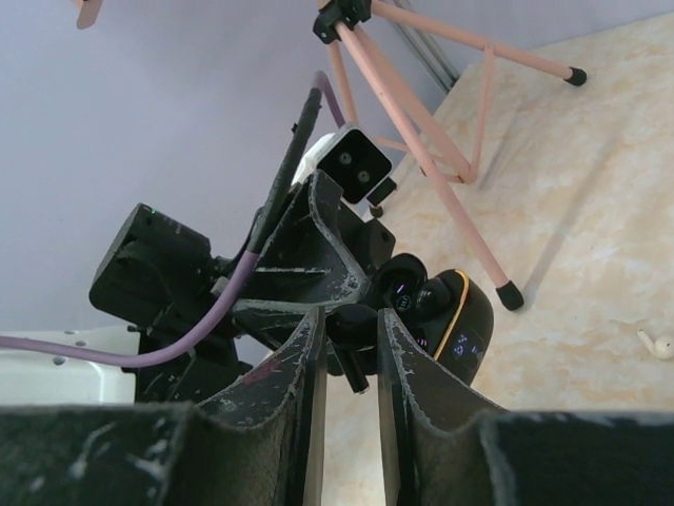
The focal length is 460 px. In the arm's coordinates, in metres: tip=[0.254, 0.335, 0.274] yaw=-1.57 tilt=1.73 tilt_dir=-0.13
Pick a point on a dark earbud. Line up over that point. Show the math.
Dark earbud: at (347, 329)
Spot straight below the gripper: (355, 318)
Error right in the picture ~ -0.001 m
Error up in the picture ~ -0.007 m
Picture right, in the arm's axes = (cos(yaw), sin(yaw)) = (cos(-1.57), sin(-1.57)) = (0.001, -1.000)
Picture up, in the arm's axes = (-sin(yaw), cos(yaw)) = (1.000, 0.001)
Move = error right * picture right + error up * picture up = -0.001 * (0.001, -1.000) + (-0.007) * (1.000, 0.001) = (-0.007, 0.001) m
Target = tip + move = (0.254, 0.335) + (-0.007, 0.001) = (0.247, 0.336) m
Distance to move = sqrt((-0.007)**2 + 0.001**2) = 0.007 m
Lined up to begin with (within 0.02 m)? 0.007 < 0.02, so yes
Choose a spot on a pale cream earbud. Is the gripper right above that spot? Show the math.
Pale cream earbud: at (663, 344)
Spot straight below the gripper: (355, 318)
Error right in the picture ~ 0.079 m
Error up in the picture ~ 0.110 m, ignoring height (the point only appears below the landing spot because of the viewpoint)
Picture right, in the arm's axes = (cos(yaw), sin(yaw)) = (cos(-1.57), sin(-1.57)) = (0.001, -1.000)
Picture up, in the arm's axes = (-sin(yaw), cos(yaw)) = (1.000, 0.001)
Move = error right * picture right + error up * picture up = 0.079 * (0.001, -1.000) + 0.110 * (1.000, 0.001) = (0.110, -0.079) m
Target = tip + move = (0.254, 0.335) + (0.110, -0.079) = (0.364, 0.256) m
Distance to move = sqrt(0.110**2 + (-0.079)**2) = 0.135 m
Lined up (within 0.02 m)? 0.135 >= 0.02, so no
